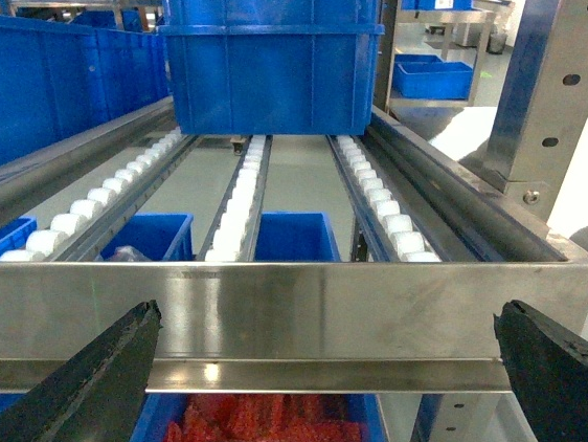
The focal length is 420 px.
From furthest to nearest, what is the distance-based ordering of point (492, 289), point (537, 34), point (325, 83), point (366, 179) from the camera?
point (325, 83) > point (366, 179) > point (537, 34) > point (492, 289)

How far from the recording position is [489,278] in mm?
242

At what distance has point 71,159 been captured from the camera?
1.678 feet

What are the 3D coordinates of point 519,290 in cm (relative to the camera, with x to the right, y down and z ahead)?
(13.0, 4.0, 24.5)

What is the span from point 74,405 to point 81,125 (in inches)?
26.82

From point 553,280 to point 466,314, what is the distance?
0.052 meters

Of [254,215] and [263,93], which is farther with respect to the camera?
[263,93]

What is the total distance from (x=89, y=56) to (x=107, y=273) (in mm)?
567

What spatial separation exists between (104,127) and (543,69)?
0.574 m

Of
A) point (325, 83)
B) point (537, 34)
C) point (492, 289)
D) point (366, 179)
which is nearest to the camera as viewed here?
point (492, 289)

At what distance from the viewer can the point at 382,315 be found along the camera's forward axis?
9.92 inches

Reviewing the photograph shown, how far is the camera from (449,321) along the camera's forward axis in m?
0.252

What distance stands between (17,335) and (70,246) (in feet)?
0.318

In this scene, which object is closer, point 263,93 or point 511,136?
point 511,136

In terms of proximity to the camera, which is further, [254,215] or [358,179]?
[358,179]

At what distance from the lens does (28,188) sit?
0.426m

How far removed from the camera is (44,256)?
0.316 metres

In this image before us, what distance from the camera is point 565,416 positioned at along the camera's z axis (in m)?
0.081

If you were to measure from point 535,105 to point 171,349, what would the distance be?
31.3 centimetres

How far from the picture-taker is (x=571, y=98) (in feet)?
1.035

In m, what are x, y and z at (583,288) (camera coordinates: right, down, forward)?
(0.167, 0.039, 0.245)

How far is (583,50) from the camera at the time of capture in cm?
29.7

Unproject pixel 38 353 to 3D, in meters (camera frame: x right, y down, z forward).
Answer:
(-0.163, 0.084, 0.265)
